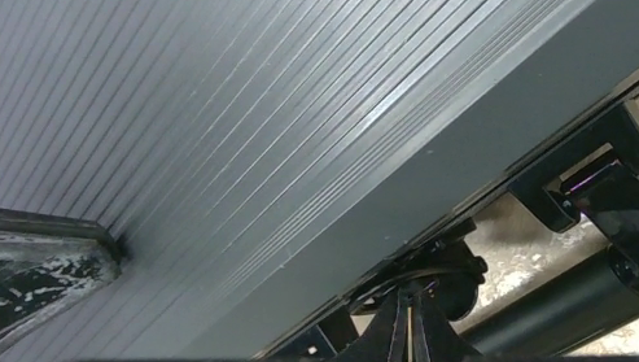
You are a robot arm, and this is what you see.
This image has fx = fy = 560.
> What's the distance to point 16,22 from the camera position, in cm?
18.6
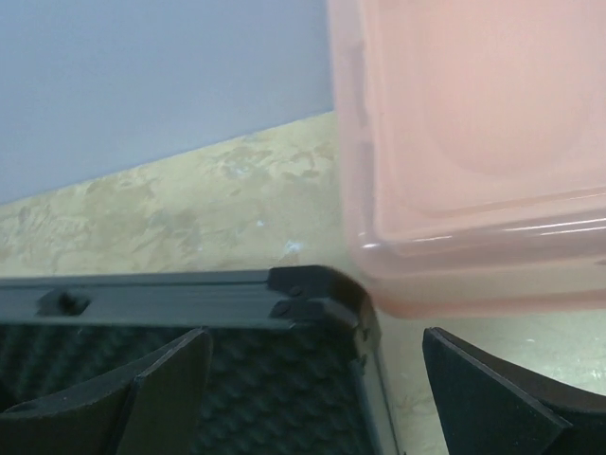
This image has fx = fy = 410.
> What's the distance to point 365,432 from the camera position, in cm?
23.2
